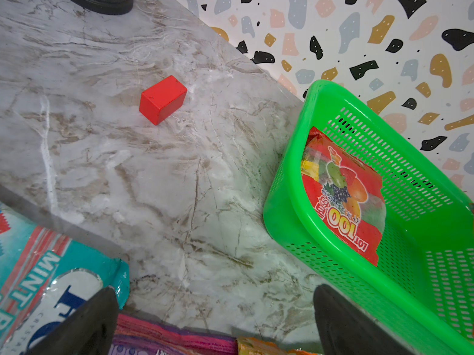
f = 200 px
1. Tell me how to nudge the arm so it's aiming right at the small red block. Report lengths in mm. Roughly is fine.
That's 62 mm left and 62 mm up.
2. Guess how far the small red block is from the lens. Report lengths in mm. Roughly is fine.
Around 241 mm.
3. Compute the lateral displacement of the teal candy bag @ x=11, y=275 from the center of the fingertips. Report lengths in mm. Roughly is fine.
128 mm left, approximately.
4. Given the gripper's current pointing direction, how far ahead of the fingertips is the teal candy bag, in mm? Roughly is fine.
Approx. 27 mm.
